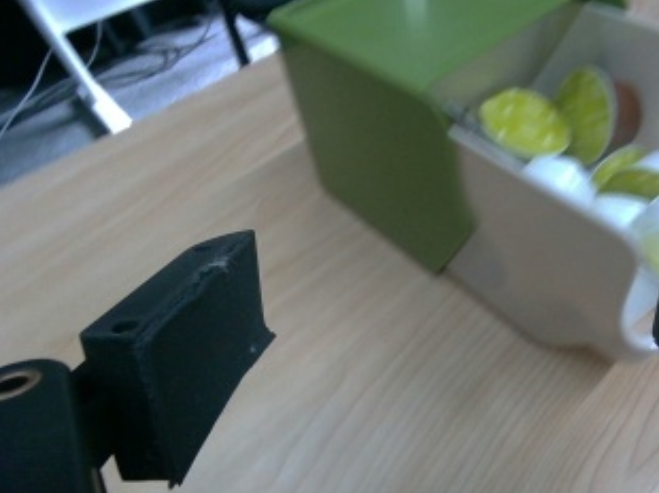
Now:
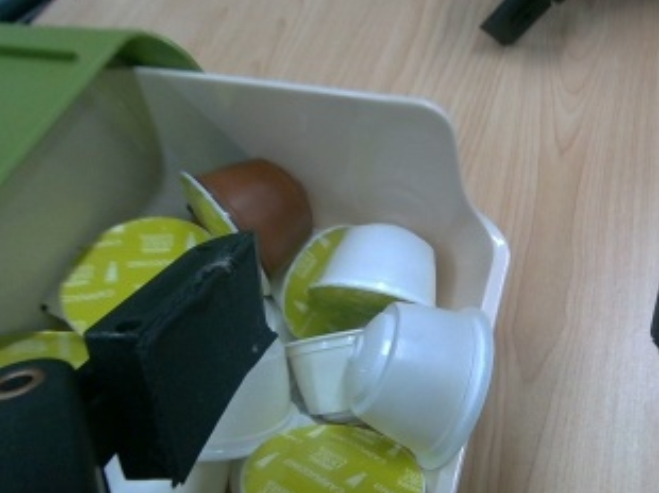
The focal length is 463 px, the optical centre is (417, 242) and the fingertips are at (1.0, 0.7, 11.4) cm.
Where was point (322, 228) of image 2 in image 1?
[637, 141]
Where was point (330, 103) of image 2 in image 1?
out of view
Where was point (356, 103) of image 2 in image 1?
out of view
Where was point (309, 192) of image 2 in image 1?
[644, 115]
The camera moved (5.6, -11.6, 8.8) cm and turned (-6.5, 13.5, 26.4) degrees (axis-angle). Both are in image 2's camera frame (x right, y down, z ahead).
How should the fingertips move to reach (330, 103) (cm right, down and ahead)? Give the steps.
Match in image 1: out of view, so can't triangulate
Depth ≈ 14.5 cm
Right of the camera = (x - centre x) × depth / focal length = (330 - 417) × 14.5 / 463 = -2.7 cm
Down from the camera = (y - centre y) × depth / focal length = (103 - 242) × 14.5 / 463 = -4.4 cm
Offset = (right, down, depth) - fingertips = (-2.7, -4.4, 14.5) - (1.0, 0.7, 11.4) = (-3.7, -5.1, 3.1) cm
Would closing now pinch that exact spot? no
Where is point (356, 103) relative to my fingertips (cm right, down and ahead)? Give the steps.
Match in image 1: out of view, so can't triangulate
Depth ≈ 14.3 cm
Right of the camera = (x - centre x) × depth / focal length = (356 - 417) × 14.3 / 463 = -1.9 cm
Down from the camera = (y - centre y) × depth / focal length = (103 - 242) × 14.3 / 463 = -4.3 cm
Offset = (right, down, depth) - fingertips = (-1.9, -4.3, 14.3) - (1.0, 0.7, 11.4) = (-2.9, -5.0, 2.9) cm
Would closing now pinch that exact spot? no
